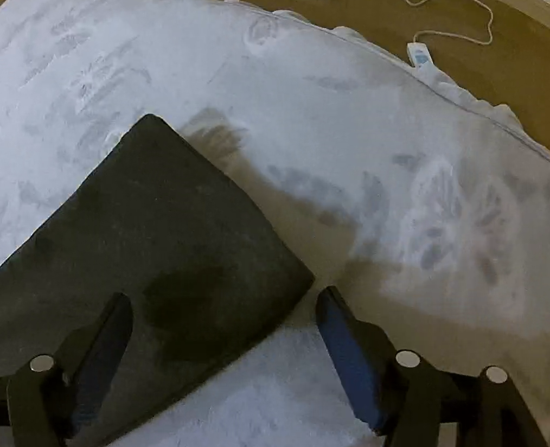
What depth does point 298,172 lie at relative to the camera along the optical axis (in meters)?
0.141

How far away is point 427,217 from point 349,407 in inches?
2.94

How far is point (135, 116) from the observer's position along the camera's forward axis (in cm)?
18.1

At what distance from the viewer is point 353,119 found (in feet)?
0.482

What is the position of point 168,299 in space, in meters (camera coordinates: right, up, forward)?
(-0.040, -0.030, 0.122)

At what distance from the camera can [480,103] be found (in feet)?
0.461

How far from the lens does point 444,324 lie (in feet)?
0.340

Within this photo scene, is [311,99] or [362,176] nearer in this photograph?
[362,176]

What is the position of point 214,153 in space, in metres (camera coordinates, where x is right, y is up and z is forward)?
(-0.029, 0.034, 0.156)

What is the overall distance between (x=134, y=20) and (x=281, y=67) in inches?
7.19

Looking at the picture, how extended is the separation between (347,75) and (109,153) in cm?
13.3

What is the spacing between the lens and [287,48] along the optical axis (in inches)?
7.06

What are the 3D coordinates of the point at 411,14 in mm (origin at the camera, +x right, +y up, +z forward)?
(449, 627, 820)

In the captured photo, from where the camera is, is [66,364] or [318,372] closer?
[66,364]

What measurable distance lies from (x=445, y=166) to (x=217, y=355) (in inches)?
4.61

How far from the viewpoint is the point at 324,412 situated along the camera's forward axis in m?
0.100

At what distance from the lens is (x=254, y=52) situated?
0.184 meters

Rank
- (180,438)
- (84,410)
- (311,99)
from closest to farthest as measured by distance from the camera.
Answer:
(84,410) < (180,438) < (311,99)

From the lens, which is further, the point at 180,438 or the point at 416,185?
the point at 416,185

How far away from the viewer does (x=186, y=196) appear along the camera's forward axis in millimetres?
140

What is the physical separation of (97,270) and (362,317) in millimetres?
112

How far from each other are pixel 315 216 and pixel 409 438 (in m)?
0.091

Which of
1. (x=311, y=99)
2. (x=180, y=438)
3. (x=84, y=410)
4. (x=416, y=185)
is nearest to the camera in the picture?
(x=84, y=410)
